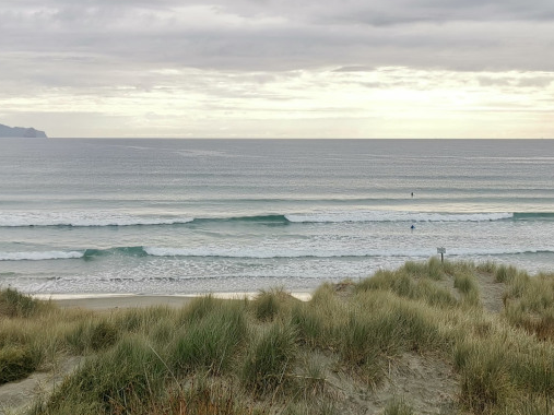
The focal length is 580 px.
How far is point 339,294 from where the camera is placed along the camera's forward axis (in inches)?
618

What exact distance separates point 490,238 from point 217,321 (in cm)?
2603

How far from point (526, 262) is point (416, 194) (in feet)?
83.7

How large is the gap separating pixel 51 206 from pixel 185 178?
22788 mm

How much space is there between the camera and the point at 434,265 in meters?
18.2

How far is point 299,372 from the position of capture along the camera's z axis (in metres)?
6.80

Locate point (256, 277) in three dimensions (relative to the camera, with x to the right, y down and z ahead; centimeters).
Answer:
(-82, 267, 2193)

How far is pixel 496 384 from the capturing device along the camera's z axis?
649 cm

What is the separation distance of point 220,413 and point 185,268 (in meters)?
20.4

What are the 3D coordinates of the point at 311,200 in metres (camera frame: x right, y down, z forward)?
(2.66, -0.53, 45.36)

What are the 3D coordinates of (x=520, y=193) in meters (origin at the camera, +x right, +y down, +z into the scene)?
(20.73, -1.15, 50.42)

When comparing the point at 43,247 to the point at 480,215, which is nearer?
the point at 43,247

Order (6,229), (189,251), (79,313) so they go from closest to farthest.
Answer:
(79,313)
(189,251)
(6,229)

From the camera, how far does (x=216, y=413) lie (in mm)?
3573

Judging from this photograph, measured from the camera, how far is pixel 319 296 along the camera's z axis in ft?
40.5

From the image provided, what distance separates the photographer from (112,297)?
1863 cm

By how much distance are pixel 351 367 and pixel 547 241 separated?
26674 millimetres

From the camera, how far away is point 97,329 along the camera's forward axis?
8773mm

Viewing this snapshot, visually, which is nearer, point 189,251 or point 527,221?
point 189,251

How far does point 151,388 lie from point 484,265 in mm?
16171

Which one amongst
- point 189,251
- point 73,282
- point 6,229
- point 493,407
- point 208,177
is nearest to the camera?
point 493,407

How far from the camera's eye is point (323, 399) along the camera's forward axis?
21.0ft

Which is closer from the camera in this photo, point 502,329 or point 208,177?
point 502,329
